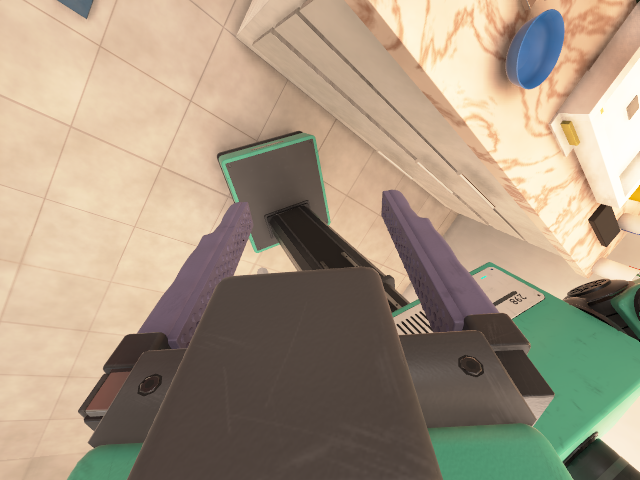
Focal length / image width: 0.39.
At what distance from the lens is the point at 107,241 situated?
118.4cm

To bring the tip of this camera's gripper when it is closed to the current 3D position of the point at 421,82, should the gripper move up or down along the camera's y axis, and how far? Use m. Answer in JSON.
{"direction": "up", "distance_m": 0.280}

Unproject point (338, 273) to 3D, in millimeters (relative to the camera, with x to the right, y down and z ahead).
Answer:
(3, 6, 49)

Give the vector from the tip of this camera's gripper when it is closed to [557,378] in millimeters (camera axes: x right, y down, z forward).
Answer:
(254, 166, 118)

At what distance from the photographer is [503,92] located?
1.872 feet

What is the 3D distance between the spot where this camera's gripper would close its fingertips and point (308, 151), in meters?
1.029

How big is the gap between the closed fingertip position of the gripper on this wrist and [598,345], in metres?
0.373

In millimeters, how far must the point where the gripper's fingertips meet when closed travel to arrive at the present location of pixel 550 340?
345

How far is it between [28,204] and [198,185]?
59.9cm

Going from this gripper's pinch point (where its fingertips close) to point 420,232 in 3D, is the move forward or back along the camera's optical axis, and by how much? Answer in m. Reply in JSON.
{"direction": "back", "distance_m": 0.050}

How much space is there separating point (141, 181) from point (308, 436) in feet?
4.492

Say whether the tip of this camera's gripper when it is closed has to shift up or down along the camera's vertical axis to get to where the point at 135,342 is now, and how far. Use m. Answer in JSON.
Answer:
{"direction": "down", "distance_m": 0.049}

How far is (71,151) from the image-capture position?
100.7 centimetres

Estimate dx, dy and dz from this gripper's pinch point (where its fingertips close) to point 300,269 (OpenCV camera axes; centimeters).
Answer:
(-6.1, 11.5, 70.7)

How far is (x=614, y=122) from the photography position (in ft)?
2.512

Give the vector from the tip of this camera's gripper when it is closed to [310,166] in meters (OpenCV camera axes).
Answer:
(-0.038, -0.298, 0.998)

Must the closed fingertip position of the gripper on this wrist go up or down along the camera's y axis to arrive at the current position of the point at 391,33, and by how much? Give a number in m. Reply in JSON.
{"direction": "up", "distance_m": 0.309}

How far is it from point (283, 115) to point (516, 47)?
962 mm

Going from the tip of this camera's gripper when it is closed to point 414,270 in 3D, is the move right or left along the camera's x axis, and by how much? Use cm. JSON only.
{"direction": "right", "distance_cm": 4.1}

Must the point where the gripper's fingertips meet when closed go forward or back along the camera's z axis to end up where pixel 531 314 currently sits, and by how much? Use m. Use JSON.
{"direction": "forward", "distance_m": 0.185}
